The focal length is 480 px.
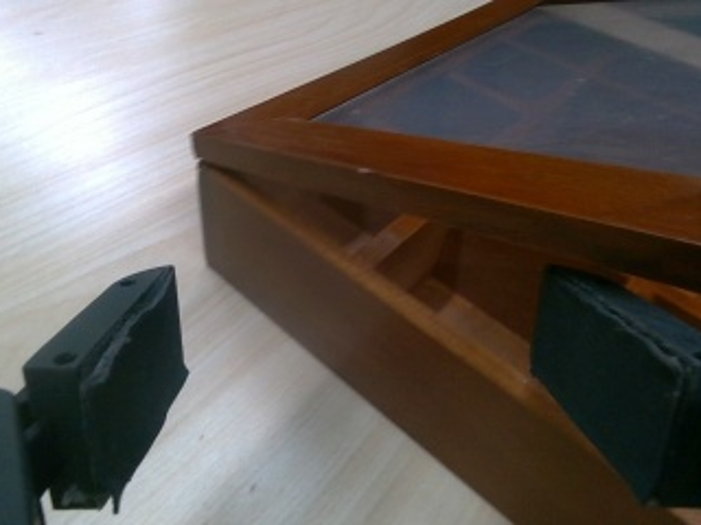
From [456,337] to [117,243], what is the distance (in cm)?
14.4

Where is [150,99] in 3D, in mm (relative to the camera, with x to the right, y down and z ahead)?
(-116, -94, 265)

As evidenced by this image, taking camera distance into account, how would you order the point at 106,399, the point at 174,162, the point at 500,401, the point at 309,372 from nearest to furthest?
the point at 106,399
the point at 500,401
the point at 309,372
the point at 174,162

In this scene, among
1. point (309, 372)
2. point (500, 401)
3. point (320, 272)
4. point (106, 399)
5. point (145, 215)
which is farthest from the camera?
point (145, 215)

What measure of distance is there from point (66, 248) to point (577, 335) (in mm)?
186

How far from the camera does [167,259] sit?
191 mm

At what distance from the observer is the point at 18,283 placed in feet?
0.560

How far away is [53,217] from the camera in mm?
195

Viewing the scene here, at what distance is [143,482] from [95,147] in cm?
16.9

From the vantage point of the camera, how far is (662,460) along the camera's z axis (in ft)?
0.214

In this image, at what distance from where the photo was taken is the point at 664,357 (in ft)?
0.217

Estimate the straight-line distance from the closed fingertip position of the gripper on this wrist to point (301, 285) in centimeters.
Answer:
4.3

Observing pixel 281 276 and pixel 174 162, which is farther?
pixel 174 162

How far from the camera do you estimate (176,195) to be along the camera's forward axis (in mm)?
216

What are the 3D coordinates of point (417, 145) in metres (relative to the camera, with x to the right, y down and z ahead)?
(0.015, -0.027, 0.113)

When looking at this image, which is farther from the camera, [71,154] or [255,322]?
[71,154]

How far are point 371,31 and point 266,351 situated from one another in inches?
11.79

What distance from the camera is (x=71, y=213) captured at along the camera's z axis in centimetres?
19.8

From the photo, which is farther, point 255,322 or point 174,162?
point 174,162

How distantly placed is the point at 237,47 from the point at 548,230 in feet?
0.991

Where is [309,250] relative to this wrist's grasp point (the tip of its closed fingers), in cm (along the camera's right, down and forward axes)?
(-1.2, -1.1, 2.7)

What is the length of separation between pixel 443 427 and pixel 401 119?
0.364 feet

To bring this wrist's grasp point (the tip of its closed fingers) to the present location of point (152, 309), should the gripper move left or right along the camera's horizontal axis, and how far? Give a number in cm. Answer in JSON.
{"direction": "left", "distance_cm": 3.3}

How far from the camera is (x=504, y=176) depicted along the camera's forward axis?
0.096 meters

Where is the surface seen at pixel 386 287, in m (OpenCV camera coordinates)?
(0.010, 0.007, 0.133)

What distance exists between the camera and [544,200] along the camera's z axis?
87 mm

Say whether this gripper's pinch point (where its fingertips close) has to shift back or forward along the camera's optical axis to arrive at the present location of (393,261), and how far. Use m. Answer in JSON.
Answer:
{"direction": "forward", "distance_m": 0.048}
